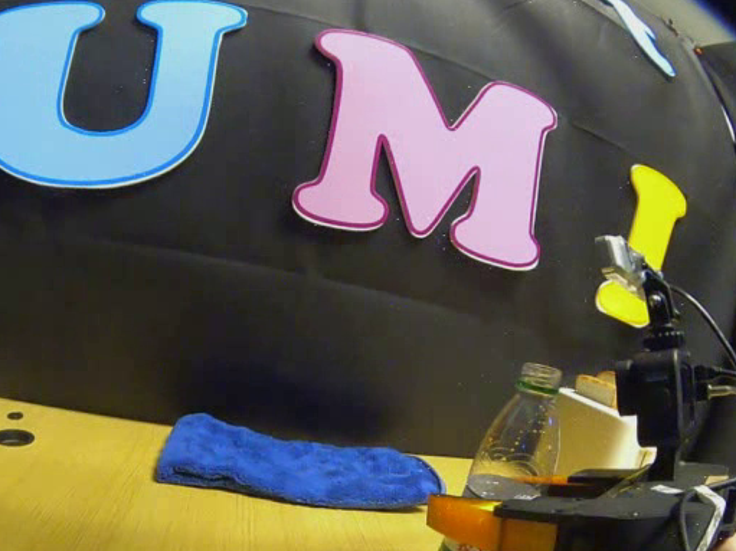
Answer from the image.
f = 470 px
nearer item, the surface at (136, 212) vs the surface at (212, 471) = the surface at (212, 471)
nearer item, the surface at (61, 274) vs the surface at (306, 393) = the surface at (61, 274)
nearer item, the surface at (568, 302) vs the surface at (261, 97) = the surface at (261, 97)
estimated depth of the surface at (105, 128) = 45.9 centimetres
